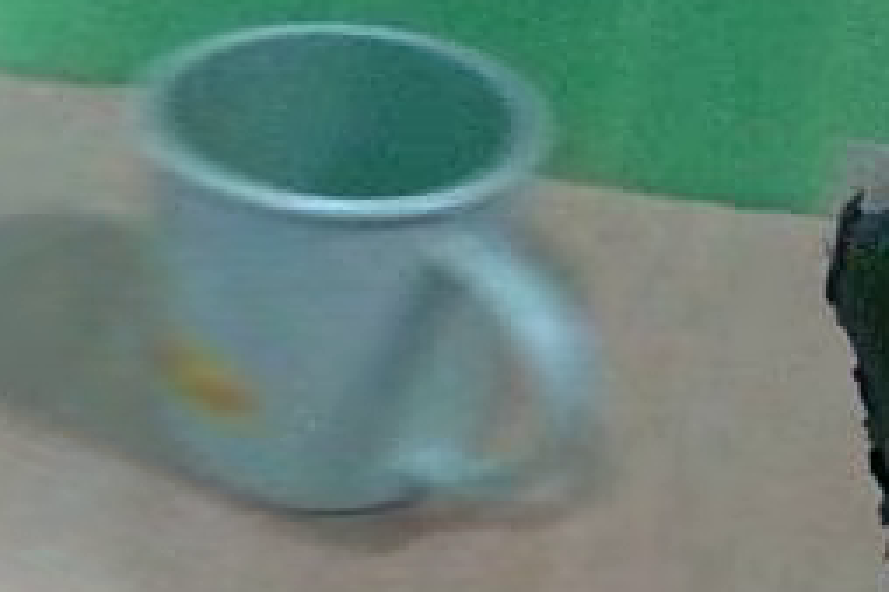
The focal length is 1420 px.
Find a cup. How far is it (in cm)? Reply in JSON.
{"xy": [337, 267], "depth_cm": 25.4}
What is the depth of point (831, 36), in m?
0.376
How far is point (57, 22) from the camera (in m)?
0.458
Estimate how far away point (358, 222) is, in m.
0.251
